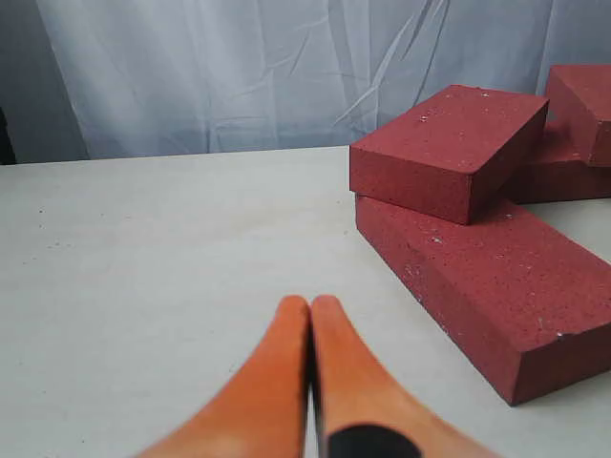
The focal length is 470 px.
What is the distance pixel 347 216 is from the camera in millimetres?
531

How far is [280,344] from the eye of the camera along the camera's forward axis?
9.0cm

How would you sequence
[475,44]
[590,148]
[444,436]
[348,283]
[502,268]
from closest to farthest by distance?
[444,436] → [502,268] → [348,283] → [590,148] → [475,44]

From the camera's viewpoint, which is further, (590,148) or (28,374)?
(590,148)

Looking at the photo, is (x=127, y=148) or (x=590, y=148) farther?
(x=127, y=148)

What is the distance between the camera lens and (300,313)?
10.3cm

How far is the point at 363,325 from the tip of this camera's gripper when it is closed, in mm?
271

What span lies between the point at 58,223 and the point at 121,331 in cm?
21.6

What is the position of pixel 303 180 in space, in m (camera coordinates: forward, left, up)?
(0.611, 0.001, 0.035)

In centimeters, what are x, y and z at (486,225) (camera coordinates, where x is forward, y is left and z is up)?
(40.2, -15.5, -1.5)

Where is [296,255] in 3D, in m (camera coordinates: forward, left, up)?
(0.467, 0.008, -0.047)

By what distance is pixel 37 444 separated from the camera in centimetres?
29.8

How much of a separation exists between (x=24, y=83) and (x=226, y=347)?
0.56m

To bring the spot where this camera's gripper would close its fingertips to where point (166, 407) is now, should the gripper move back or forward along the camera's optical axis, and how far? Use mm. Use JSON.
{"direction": "forward", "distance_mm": 199}

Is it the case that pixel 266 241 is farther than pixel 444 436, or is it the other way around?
pixel 266 241

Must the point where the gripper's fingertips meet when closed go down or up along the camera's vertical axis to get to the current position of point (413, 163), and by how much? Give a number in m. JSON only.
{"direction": "up", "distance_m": 0.069}

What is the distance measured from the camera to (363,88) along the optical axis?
702 millimetres

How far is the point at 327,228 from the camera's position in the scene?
50.9 cm

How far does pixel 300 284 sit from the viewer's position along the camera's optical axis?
427 millimetres

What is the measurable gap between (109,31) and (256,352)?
68.4 cm

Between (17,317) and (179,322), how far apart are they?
0.459 ft

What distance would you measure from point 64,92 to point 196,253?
1.307ft

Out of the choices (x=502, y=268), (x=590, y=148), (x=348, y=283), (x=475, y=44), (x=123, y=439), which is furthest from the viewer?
(x=475, y=44)

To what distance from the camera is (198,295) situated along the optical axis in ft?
1.38

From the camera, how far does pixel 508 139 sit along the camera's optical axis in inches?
16.73

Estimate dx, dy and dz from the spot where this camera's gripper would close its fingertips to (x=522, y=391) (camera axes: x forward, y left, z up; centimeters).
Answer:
(18.7, -13.9, -8.7)

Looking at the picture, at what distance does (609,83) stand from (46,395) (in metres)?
0.63
